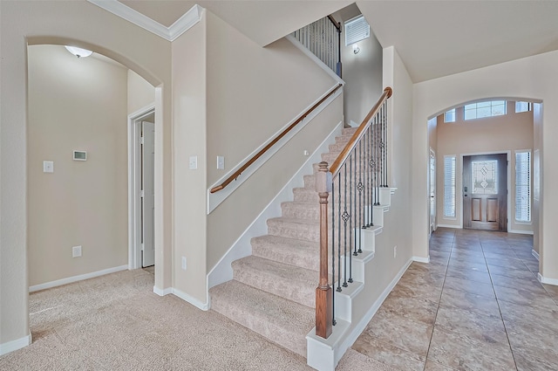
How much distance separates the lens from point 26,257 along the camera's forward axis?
5.78ft

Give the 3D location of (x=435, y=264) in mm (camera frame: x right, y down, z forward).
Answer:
(2260, 1133, 3629)

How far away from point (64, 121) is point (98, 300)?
206 centimetres

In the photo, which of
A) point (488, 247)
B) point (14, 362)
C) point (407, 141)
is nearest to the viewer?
point (14, 362)

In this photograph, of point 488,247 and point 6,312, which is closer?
point 6,312

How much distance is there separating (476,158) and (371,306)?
22.0 ft

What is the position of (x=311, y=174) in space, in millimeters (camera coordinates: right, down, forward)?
(479, -166, 3678)

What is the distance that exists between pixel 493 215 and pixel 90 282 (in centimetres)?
857

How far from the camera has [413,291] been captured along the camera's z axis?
105 inches

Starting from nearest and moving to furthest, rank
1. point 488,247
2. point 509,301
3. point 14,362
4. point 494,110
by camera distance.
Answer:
point 14,362 → point 509,301 → point 488,247 → point 494,110

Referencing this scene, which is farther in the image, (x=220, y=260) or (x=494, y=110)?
(x=494, y=110)

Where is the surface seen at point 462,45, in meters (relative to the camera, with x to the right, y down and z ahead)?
(2.03, -1.54, 2.78)

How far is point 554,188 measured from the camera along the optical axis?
2867mm

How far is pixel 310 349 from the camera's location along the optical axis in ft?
5.05

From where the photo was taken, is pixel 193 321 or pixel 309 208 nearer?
pixel 193 321

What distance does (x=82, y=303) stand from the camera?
94.9 inches

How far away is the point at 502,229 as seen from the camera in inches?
251

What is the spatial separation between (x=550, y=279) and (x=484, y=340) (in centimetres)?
192

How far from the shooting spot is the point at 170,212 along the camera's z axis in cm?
261

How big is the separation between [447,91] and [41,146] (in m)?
5.11

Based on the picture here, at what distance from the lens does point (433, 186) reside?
654 centimetres

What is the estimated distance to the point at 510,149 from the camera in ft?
20.5

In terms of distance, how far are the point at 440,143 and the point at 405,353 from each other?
7105mm
